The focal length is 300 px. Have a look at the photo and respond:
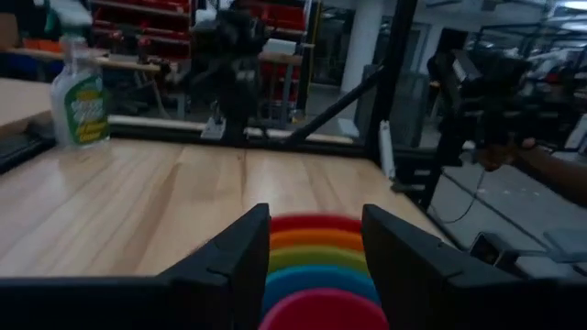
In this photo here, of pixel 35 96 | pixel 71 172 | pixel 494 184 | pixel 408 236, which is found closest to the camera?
pixel 408 236

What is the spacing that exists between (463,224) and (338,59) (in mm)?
3266

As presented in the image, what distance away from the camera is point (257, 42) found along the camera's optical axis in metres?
0.580

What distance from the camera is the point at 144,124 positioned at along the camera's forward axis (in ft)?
2.524

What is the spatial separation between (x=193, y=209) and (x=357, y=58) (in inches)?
183.79

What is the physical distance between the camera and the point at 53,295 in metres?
0.034

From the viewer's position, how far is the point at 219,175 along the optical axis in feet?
1.952

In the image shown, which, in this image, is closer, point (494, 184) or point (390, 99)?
point (390, 99)

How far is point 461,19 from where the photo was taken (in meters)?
4.302

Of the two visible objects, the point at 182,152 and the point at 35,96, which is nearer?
the point at 182,152

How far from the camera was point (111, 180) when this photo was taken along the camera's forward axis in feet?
1.690

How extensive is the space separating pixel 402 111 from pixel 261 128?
1.545 m

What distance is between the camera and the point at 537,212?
2989mm

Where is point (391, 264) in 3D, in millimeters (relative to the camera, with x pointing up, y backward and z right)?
(-27, -83, 27)

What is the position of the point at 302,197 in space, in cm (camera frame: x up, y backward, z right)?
(-5.5, -55.7, 1.2)

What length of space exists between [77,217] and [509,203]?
3.748m

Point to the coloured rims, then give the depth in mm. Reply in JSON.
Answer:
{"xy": [315, 270], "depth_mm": 256}

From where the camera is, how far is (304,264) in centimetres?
26.5
